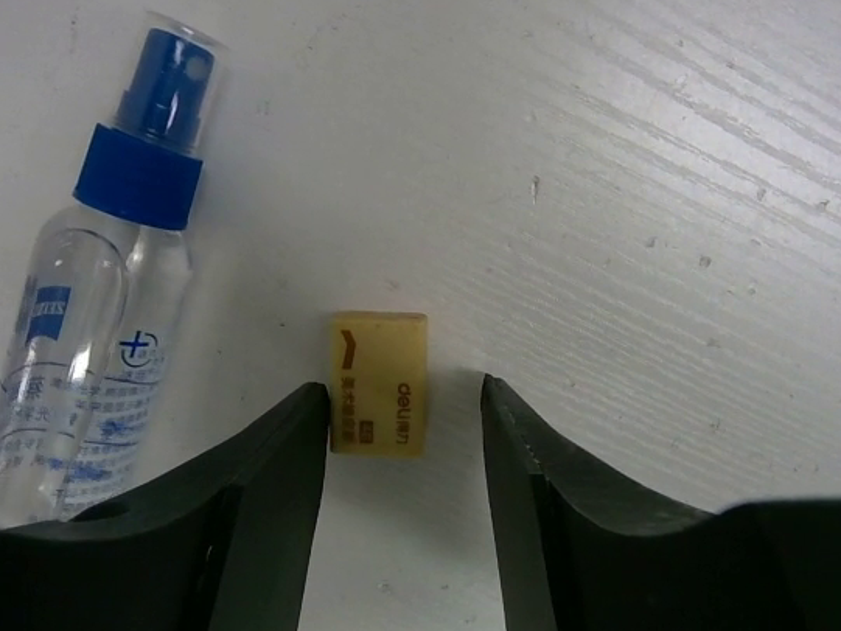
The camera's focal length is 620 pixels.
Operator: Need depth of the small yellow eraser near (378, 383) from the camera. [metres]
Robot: roughly 0.139 metres
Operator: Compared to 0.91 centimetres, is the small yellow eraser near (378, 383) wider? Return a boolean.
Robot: true
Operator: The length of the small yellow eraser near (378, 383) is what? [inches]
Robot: roughly 1.3 inches
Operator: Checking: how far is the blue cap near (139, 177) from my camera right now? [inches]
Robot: roughly 5.1 inches
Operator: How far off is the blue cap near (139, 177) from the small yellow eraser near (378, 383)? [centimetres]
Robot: roughly 6.8 centimetres
